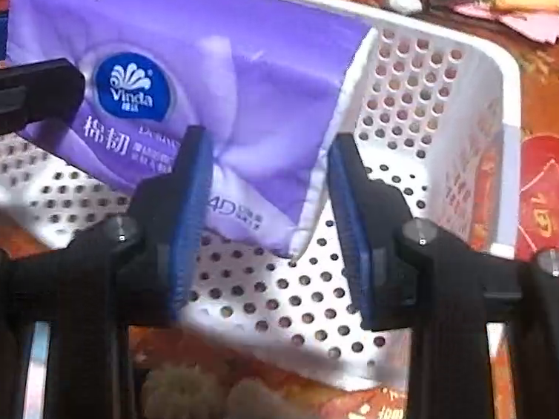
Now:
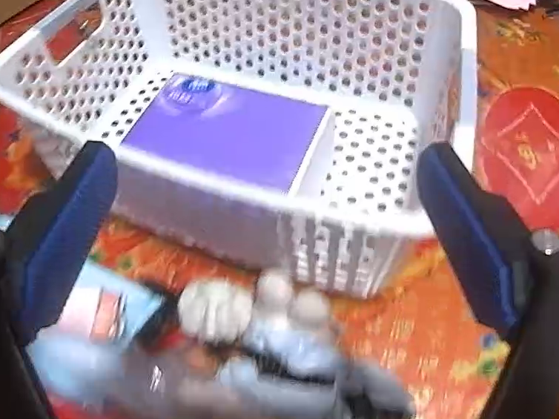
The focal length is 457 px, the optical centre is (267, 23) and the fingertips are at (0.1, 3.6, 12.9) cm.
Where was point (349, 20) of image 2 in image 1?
[364, 58]
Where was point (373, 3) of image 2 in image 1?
[395, 42]
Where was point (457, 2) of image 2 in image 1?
[497, 56]
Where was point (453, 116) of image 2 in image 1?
[485, 197]
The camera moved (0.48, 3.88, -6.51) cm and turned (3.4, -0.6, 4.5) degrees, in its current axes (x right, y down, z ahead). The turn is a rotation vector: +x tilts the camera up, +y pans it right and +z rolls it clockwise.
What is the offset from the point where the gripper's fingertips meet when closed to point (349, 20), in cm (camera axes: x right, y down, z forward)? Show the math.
Same point in image 1: (364, 58)
Lens distortion: small
With the camera's turn undone = (364, 58) rotated by (-3.4, 0.6, -4.5) degrees = (373, 78)
Parallax in y = 78 - 20 = 58 px
Pixels from centre = 78 - 23 = 55 px
Depth = (focal length * move down - pixels from centre * move ahead) / parallax = (457 * 3.88 - 55 * (-6.51)) / 58 = (1773.16 - (-358.05)) / 58 = 2131.21 / 58 = 36.7 cm
Right of the camera = (x - centre x) * depth / focal length = (349 - 267) * 36.7 / 457 = 6.6 cm
Down from the camera = (y - centre y) * depth / focal length = (20 - 23) * 36.7 / 457 = -0.2 cm
From the fingertips = (right, down, depth) - fingertips = (6.6, -0.2, 36.7) - (0.1, 3.6, 12.9) = (6.5, -3.8, 23.8) cm
Between the fingers? no
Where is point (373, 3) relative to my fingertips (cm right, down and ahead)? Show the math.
Same point in image 1: (395, 42)
Lens distortion: small
With the camera's turn undone = (395, 42) rotated by (-3.4, 0.6, -4.5) degrees = (403, 59)
Parallax in y = 59 - 3 = 56 px
Pixels from centre = 59 - 23 = 36 px
Depth = (focal length * move down - pixels from centre * move ahead) / parallax = (457 * 3.88 - 36 * (-6.51)) / 56 = (1773.16 - (-234.36)) / 56 = 2007.52 / 56 = 35.8 cm
Right of the camera = (x - centre x) * depth / focal length = (373 - 267) * 35.8 / 457 = 8.3 cm
Down from the camera = (y - centre y) * depth / focal length = (3 - 23) * 35.8 / 457 = -1.6 cm
From the fingertips = (right, down, depth) - fingertips = (8.3, -1.6, 35.8) - (0.1, 3.6, 12.9) = (8.2, -5.2, 22.9) cm
Between the fingers? no
